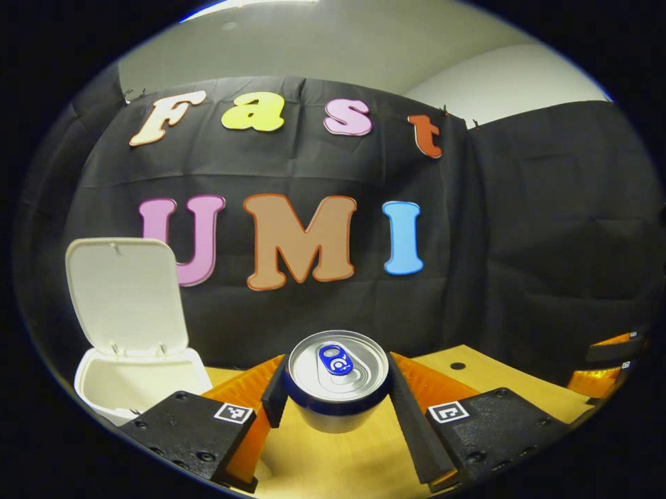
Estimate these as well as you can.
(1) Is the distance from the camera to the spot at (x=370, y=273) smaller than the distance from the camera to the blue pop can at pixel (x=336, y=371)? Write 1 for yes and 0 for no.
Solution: 0
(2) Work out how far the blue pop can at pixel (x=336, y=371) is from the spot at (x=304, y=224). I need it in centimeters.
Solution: 56.5 cm.
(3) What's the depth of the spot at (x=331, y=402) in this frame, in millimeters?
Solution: 84 mm.
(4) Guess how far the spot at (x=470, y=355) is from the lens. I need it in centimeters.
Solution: 55.0 cm.
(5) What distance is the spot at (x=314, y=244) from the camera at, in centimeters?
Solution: 64.3 cm.
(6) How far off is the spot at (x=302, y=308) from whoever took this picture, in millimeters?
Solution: 645 mm.
